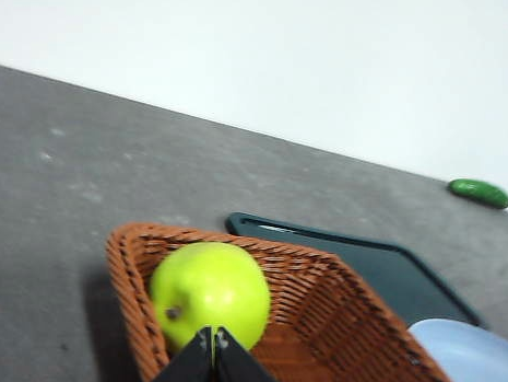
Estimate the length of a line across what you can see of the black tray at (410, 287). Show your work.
Real span ≈ 24.4 cm
Edge pixels: (281, 221), (486, 327)
Span in the image = sqrt((486 - 281)^2 + (327 - 221)^2) = 231 px
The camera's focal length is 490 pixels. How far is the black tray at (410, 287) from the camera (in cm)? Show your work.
Depth = focal length * real span / span in the image = 490 * 24.4 / 231 = 51.8 cm
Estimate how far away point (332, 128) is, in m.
0.923
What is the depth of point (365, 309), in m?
0.352
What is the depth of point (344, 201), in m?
0.725
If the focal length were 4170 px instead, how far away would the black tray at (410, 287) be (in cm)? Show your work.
Depth = focal length * real span / span in the image = 4170 * 24.4 / 231 = 440.5 cm
